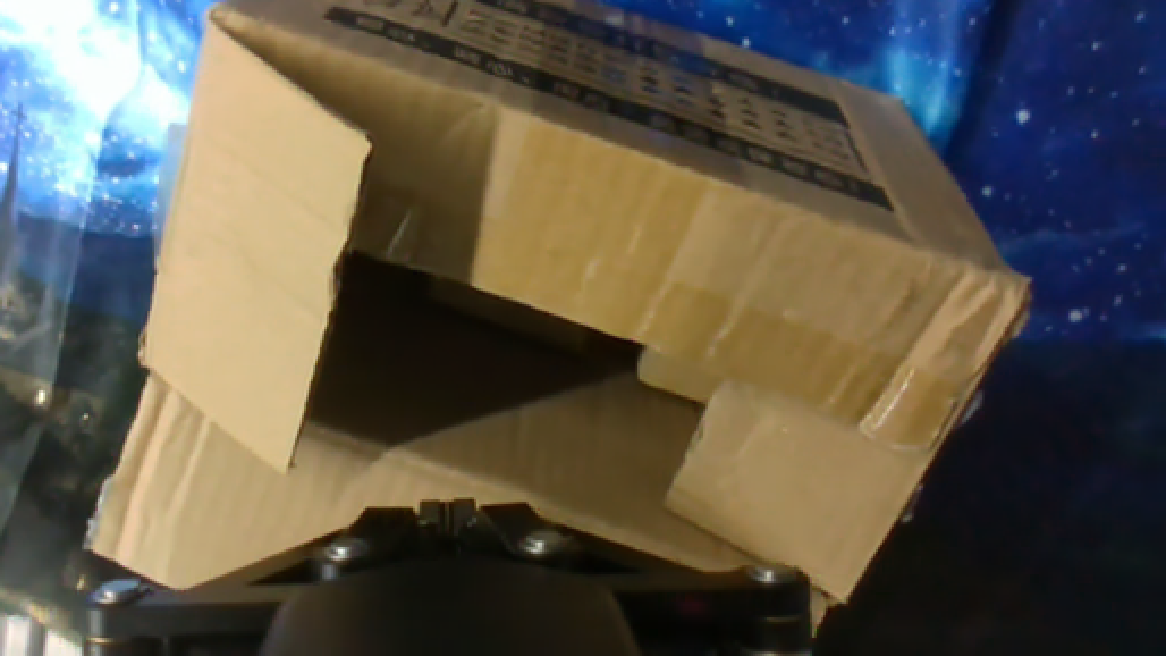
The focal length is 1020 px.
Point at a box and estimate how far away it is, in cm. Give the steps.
Location: (470, 132)
Opposite edges: (164, 234), (956, 414)
Apparent size = √((956 - 164)² + (414 - 234)²) = 812 px
Actual size ≈ 20.7 cm
Distance = focal length × actual size / apparent size = 1020 × 20.7 / 812 = 26.0 cm
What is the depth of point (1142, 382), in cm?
40.3
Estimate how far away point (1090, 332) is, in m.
0.397
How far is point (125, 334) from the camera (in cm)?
45.5
